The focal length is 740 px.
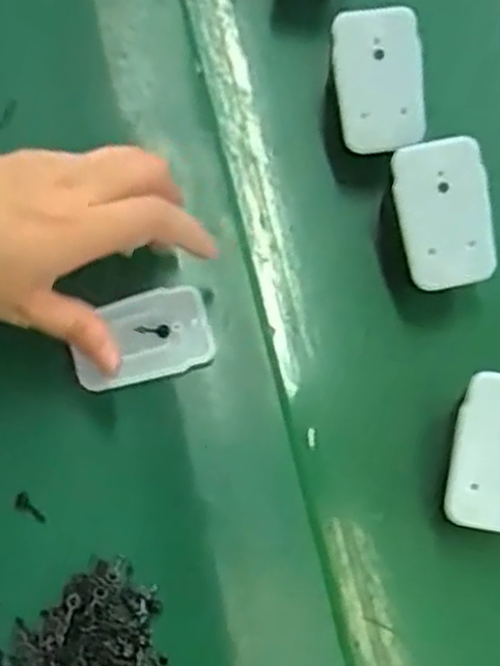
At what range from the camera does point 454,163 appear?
0.39 meters

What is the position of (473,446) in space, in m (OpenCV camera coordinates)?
(0.098, 0.053, 0.339)

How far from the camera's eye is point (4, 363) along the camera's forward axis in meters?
0.36

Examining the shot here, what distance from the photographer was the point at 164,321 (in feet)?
1.23

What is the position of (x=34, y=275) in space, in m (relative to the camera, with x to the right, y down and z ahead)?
(-0.093, -0.024, 0.321)

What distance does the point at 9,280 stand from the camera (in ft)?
1.05

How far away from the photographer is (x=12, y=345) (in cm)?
35.7

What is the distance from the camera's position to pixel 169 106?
43.3 cm

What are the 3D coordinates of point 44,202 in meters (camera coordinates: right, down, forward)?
(-0.088, -0.053, 0.321)

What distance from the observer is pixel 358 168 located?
424 millimetres

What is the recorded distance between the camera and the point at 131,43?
446 millimetres

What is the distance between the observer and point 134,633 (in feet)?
1.02

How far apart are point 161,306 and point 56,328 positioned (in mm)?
60

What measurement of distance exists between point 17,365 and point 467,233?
0.23 metres
